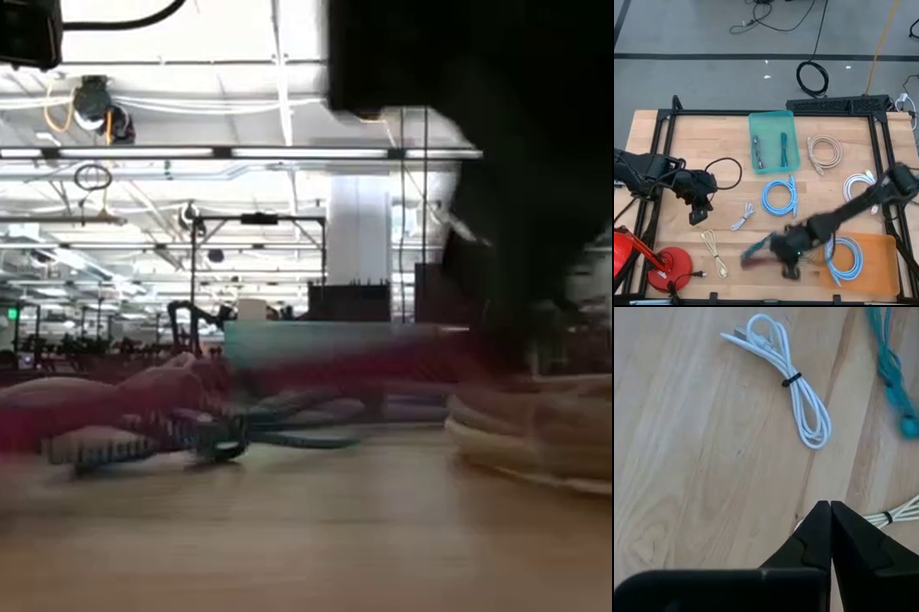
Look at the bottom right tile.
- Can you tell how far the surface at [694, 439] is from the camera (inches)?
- 9.0 inches
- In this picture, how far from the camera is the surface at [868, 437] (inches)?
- 10.5 inches
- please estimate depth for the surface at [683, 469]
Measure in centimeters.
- 22.6 centimeters
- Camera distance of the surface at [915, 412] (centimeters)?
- 27.4 centimeters
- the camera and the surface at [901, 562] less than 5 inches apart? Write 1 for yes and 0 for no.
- 1
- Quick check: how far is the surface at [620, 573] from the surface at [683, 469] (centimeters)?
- 8.7 centimeters
